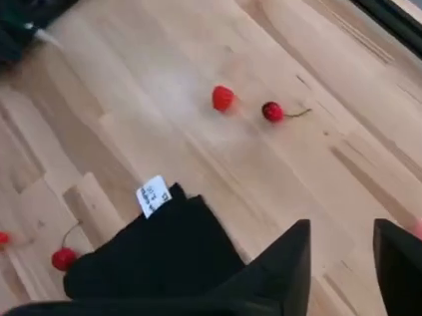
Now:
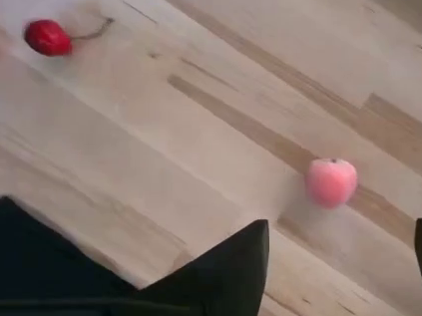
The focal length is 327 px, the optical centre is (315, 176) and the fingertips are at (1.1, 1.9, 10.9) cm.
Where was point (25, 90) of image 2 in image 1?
[241, 137]
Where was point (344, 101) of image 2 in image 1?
out of view
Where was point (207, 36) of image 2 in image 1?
[363, 131]
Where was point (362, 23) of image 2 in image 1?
out of view
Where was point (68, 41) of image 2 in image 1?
[281, 115]
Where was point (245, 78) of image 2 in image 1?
[381, 160]
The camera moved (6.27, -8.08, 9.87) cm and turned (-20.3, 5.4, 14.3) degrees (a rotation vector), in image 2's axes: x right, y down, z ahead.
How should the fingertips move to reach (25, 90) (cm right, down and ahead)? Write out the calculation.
Match in image 1: (241, 137)
Lens distortion: small
Without the rotation = (241, 137) rotated by (20.3, -5.4, -14.3) degrees = (174, 35)
Disparity in x = 174 - 25 = 149 px
Pixels from centre = 174 - 315 = -141 px
Depth = (focal length · move right - pixels from centre · move ahead) / disparity = (327 · 6.27 - (-141) · 9.87) / 149 = (2050.29 - (-1391.67)) / 149 = 3441.96 / 149 = 23.1 cm
Right of the camera ≈ -20.8 cm
Down from the camera ≈ -6.2 cm
From the fingertips = (right, down, depth) - fingertips = (-20.8, -6.2, 23.1) - (1.1, 1.9, 10.9) = (-21.9, -8.1, 12.2) cm
Would closing now pinch that exact spot? no
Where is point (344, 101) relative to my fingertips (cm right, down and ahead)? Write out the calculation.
Match in image 1: out of view, so can't triangulate
Estimated depth ≈ 21.4 cm
Right of the camera = (x - centre x) · depth / focal length = (344 - 315) · 21.4 / 327 = 1.9 cm
Down from the camera = (y - centre y) · depth / focal length = (101 - 176) · 21.4 / 327 = -4.9 cm
From the fingertips = (right, down, depth) - fingertips = (1.9, -4.9, 21.4) - (1.1, 1.9, 10.9) = (0.8, -6.8, 10.5) cm
Would closing now pinch that exact spot? no
